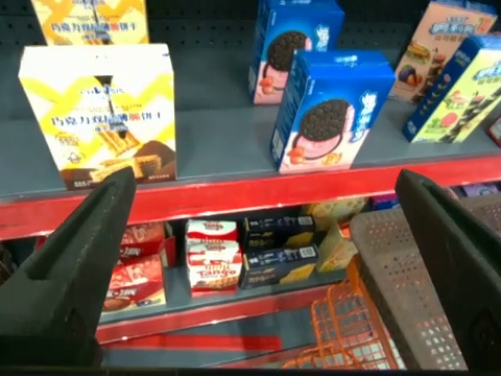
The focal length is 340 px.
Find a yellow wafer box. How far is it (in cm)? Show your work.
Pixel: (99, 110)
Edges: (36, 118), (174, 114)
Size in pixels = sqrt((174 - 36)**2 + (118 - 114)**2) = 138 px
Real size ~ 11.1 cm
Distance = focal length * real size / size in pixels = 340 * 11.1 / 138 = 27.3 cm
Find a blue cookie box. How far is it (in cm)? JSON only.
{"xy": [335, 104], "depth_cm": 33.5}
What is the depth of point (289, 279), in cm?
75.1
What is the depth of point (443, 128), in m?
0.459
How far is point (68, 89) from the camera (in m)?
0.263
